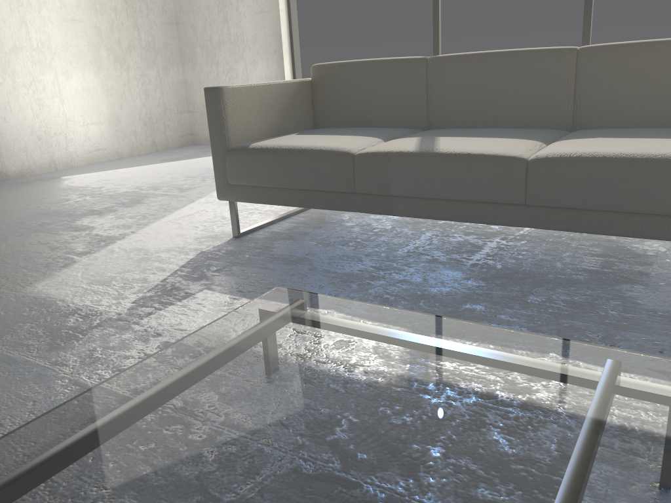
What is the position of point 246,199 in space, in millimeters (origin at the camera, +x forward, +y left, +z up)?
(2248, 343, 202)

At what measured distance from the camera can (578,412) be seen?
75cm

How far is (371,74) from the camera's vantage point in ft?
8.06

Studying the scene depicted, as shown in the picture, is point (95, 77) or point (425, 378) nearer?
point (425, 378)

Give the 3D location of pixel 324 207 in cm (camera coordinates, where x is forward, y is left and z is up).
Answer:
(206, 4, 16)

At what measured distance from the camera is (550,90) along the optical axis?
2.10 m

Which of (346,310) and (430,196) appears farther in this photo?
(430,196)

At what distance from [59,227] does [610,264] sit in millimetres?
2324

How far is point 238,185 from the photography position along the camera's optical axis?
7.41 feet

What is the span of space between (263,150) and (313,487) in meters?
1.62

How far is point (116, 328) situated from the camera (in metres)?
1.56

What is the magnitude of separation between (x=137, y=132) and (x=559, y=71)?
396cm

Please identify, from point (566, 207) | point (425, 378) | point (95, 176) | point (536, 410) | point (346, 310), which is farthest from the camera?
point (95, 176)

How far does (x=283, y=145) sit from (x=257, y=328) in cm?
117

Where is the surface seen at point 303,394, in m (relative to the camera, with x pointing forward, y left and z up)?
(0.83, 0.05, -0.21)

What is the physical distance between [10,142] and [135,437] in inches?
163

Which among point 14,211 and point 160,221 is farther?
point 14,211

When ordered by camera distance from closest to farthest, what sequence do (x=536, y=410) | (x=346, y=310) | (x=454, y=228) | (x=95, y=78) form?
(x=536, y=410)
(x=346, y=310)
(x=454, y=228)
(x=95, y=78)

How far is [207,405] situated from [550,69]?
70.9 inches

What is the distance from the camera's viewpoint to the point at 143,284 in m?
1.88

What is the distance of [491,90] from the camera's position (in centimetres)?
221

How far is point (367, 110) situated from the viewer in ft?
8.26

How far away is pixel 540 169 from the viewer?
1.61 m
